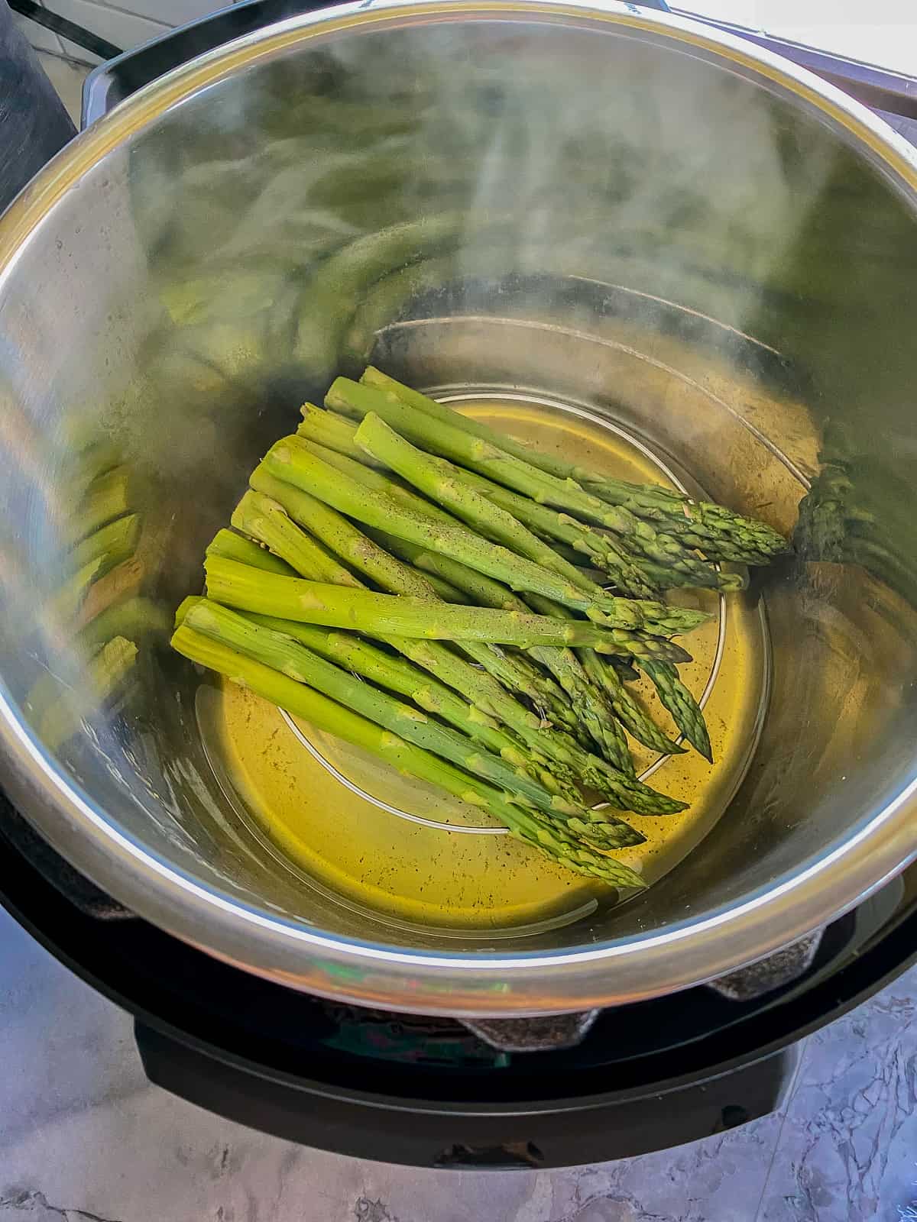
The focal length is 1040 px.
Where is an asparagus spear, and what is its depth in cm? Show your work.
Pixel: (399, 611)
Edge pixels: (208, 586), (674, 648)
Size in pixels = √((674 − 208)² + (648 − 586)²) = 470 px
Physical size ≈ 15.5 cm
Distance from the camera = focal length × physical size / size in pixels = 1040 × 15.5 / 470 = 34.3 cm
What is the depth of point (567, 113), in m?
0.372
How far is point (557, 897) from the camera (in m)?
0.353
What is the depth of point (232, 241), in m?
0.374
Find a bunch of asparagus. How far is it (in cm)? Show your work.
Pixel: (466, 611)
Edge pixels: (236, 509), (706, 728)
Size in pixels = √((706 − 236)² + (728 − 509)²) = 519 px
Physical size ≈ 18.1 cm
Distance from the camera = focal length × physical size / size in pixels = 1040 × 18.1 / 519 = 36.3 cm
